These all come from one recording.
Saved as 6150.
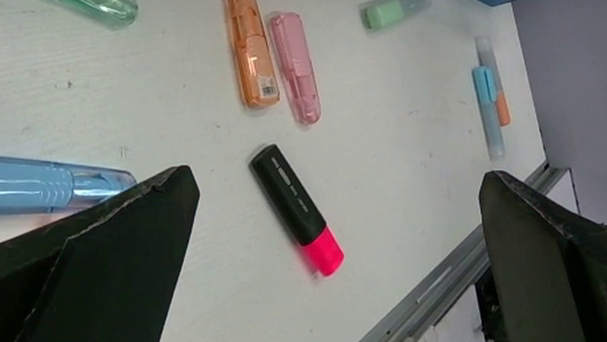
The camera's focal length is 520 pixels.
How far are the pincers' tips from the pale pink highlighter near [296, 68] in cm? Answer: 24.9
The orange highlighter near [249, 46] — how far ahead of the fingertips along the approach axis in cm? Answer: 18.3
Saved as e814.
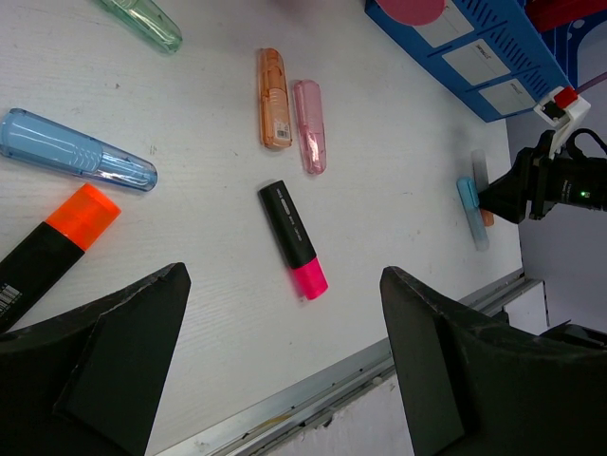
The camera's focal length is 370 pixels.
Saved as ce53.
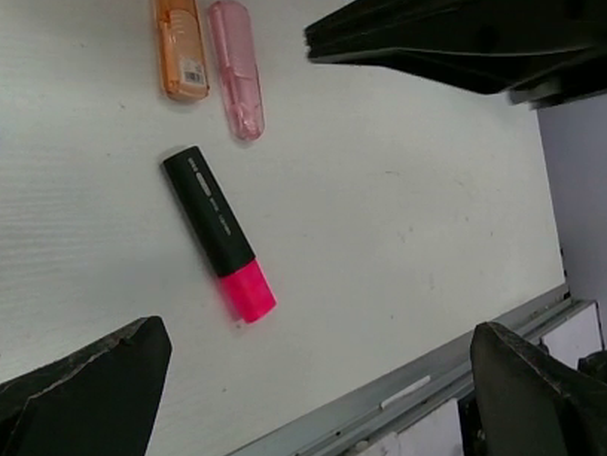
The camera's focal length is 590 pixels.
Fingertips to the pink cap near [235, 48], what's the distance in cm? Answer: 26.1
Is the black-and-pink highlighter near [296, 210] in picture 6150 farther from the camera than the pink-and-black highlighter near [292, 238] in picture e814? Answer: yes
